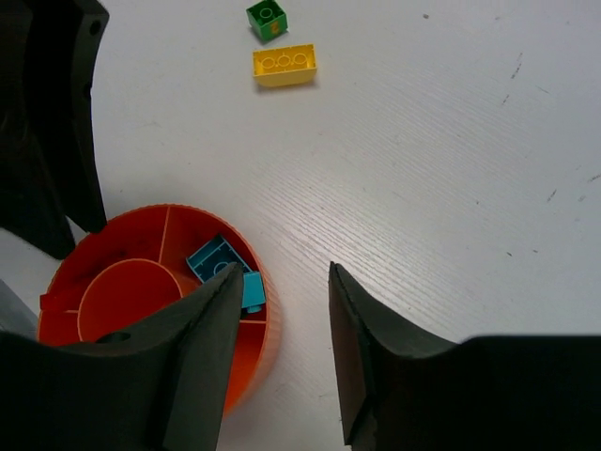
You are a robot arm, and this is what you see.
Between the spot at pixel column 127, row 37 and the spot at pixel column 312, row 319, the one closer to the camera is the spot at pixel column 312, row 319.
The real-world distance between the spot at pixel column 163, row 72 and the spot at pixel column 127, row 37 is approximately 74 mm.
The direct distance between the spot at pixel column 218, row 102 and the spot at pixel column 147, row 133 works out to 79 mm.
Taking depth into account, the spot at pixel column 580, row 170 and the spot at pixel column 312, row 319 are 276 mm apart.
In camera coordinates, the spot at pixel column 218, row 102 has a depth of 382 mm.
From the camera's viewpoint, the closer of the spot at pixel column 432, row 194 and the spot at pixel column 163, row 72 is the spot at pixel column 432, row 194.
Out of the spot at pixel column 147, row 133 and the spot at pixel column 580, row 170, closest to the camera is the spot at pixel column 580, row 170.
